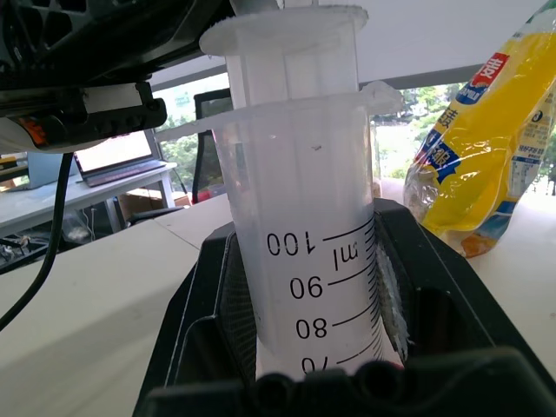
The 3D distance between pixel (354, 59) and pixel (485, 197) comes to 240 mm.
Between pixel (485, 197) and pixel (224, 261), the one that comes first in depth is pixel (224, 261).
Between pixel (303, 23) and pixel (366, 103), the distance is 20 mm.
